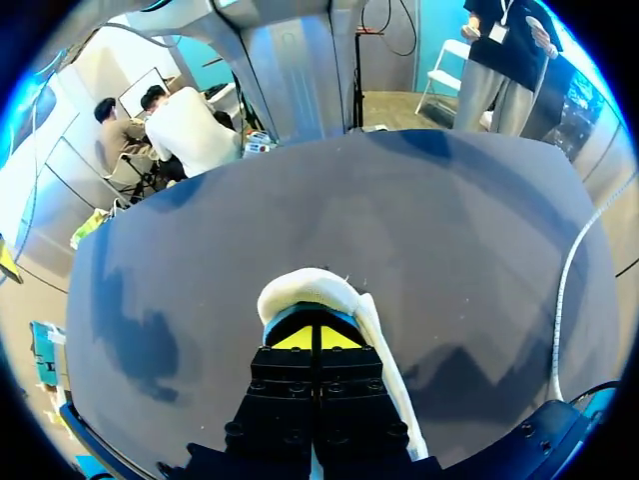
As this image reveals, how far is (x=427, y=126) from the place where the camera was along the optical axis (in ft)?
4.559

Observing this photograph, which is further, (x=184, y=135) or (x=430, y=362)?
(x=184, y=135)

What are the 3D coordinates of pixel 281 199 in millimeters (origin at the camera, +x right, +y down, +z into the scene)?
(-48, -59, 270)

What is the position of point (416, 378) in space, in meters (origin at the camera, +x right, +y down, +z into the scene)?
(0.096, 0.129, 0.158)

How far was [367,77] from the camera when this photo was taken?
5.006 feet

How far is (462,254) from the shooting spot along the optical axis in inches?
7.93

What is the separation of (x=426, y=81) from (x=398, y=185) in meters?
2.261

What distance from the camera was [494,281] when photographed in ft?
0.590

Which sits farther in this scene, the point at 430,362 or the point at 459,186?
the point at 459,186

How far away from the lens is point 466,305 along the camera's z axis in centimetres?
17.8

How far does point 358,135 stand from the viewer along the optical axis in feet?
1.000

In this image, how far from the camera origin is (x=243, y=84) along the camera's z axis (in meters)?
0.474

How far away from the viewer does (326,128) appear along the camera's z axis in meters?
0.596

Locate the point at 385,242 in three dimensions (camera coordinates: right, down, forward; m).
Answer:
(0.074, -0.003, 0.223)

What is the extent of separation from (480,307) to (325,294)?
196 mm

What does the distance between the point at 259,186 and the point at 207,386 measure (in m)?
0.274

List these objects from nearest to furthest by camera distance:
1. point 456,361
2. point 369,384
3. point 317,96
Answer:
point 369,384, point 456,361, point 317,96

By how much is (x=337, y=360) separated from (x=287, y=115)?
25.60 inches

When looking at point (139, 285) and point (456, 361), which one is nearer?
point (456, 361)

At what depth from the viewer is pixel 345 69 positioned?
1.532 ft

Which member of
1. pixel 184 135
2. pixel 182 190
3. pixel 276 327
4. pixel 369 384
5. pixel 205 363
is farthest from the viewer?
pixel 184 135

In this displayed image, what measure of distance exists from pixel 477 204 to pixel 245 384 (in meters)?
0.360

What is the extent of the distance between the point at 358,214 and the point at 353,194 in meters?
0.030
